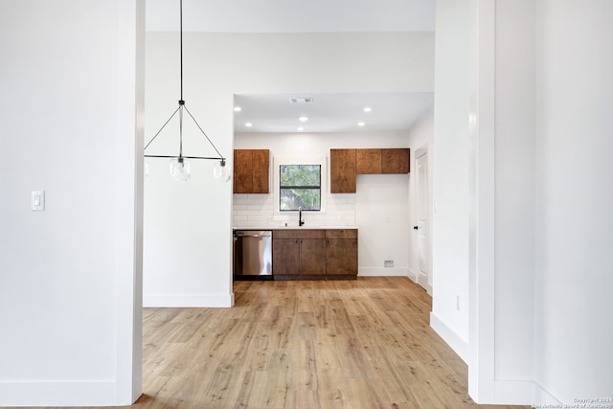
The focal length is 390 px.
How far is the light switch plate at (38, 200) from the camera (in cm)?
217.6
